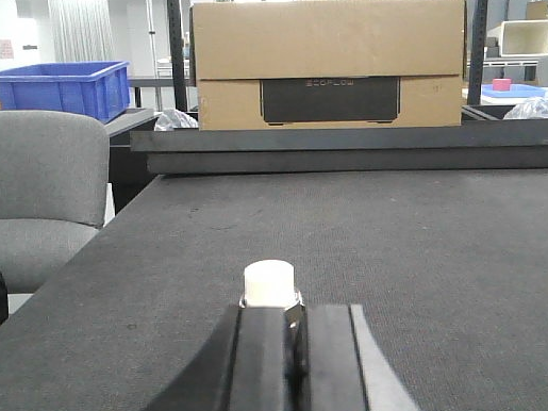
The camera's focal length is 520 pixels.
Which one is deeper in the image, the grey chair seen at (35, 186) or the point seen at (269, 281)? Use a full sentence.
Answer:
Between the point seen at (269, 281) and the grey chair seen at (35, 186), the one lying at greater depth is the grey chair.
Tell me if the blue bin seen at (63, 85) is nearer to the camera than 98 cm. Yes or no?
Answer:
No.
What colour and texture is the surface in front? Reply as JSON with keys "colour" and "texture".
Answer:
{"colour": "dark grey", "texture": "matte"}
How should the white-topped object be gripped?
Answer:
Close the fingers gently around its sides, keeping it upright.
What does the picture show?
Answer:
A gripper's fingers are at a small white-topped object on a dark grey surface, with a grey chair, a blue plastic bin and a large cardboard box beyond.
